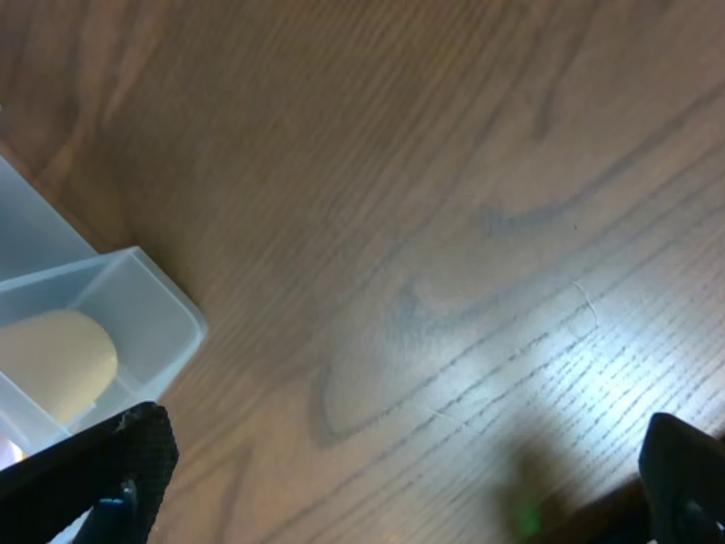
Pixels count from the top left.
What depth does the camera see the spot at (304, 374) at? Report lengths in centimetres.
approx. 30.3 cm
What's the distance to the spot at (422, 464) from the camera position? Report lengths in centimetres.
approx. 30.9 cm
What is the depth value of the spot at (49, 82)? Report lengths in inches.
approx. 10.8 in
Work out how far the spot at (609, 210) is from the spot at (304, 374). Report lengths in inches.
approx. 7.7 in
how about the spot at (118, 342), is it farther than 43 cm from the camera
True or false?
false
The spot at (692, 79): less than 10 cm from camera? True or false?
false
